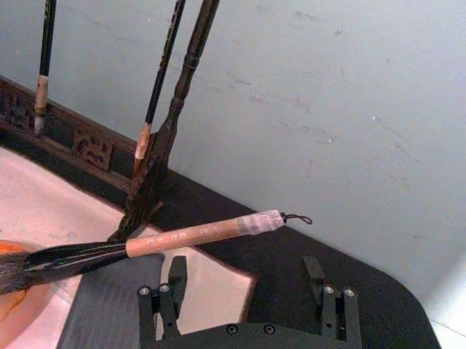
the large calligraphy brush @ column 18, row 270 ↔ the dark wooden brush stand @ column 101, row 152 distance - 0.142 m.
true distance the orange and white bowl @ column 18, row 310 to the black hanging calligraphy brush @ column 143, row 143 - 0.159 m.
